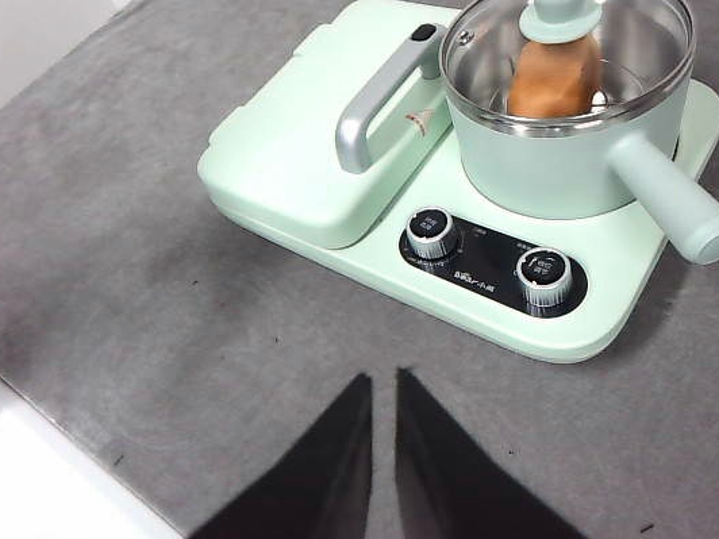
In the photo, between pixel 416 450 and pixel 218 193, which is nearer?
pixel 416 450

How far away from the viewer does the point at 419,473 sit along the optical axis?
91 millimetres

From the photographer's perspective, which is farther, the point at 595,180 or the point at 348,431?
the point at 595,180

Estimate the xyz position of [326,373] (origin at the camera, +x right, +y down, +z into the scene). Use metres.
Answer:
(-0.025, 0.078, 0.461)

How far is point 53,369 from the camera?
0.540 meters

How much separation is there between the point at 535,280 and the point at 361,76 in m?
0.242

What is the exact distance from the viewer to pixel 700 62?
532mm

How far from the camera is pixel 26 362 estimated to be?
55.3 centimetres

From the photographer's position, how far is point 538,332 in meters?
0.374

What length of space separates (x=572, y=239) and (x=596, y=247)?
1.7cm

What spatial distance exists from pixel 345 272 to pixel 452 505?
39.4 cm

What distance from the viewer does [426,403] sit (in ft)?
0.351

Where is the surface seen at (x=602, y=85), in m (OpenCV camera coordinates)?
(0.165, -0.125, 0.406)

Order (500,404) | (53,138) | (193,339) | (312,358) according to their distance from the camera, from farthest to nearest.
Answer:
(53,138) > (193,339) > (312,358) > (500,404)

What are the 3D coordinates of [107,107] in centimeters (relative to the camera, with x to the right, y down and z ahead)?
(-31.1, -20.1, 76.1)

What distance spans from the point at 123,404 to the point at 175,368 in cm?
4.7

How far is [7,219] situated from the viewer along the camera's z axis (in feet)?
2.240

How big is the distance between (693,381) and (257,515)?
0.382m

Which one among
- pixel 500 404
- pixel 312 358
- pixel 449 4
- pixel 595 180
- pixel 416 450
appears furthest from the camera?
pixel 449 4

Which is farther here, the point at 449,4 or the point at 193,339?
the point at 449,4

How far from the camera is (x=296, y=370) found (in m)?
0.470

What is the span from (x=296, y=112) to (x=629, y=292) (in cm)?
29.6

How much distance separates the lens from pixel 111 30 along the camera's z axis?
0.876m
